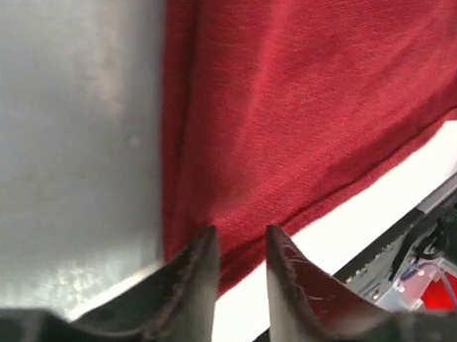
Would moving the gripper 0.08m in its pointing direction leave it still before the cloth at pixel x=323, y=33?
No
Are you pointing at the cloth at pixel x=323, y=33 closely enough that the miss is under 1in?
No
